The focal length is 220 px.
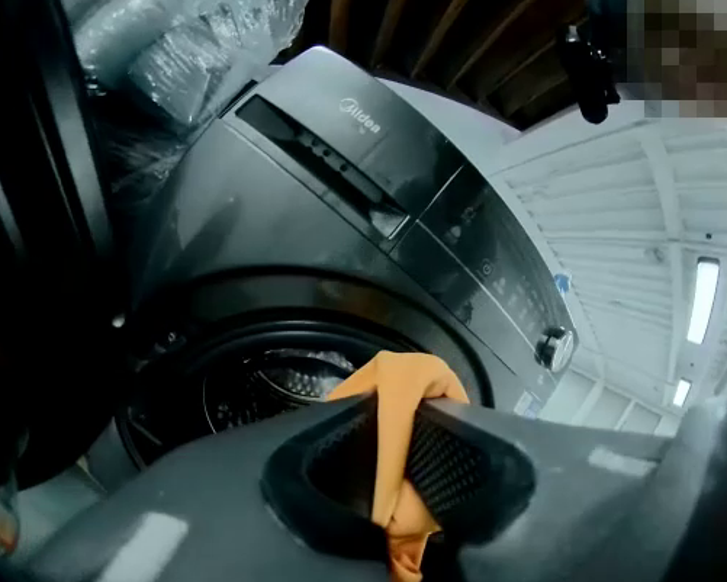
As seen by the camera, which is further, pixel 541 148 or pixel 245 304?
pixel 541 148

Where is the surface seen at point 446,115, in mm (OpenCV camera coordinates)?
(557, -1248, 1217)

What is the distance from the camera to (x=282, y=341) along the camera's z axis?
19.5cm

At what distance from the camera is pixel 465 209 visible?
18.5 cm

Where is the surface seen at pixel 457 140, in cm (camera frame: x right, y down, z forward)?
(66.7, -110.9, 130.5)

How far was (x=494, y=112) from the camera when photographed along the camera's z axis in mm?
1204

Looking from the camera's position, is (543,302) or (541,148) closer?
(543,302)

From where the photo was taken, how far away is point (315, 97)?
0.510ft

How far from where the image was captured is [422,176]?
0.174 meters

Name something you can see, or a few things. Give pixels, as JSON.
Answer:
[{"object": "cloth", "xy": [391, 489]}]

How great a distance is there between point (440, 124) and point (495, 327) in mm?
1637

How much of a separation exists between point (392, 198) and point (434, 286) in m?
0.087

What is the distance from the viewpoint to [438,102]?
117.3cm

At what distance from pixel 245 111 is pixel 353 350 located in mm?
244

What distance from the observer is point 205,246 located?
0.535 ft

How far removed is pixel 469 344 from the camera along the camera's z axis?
8.34 inches

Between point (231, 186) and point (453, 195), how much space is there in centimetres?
19.4
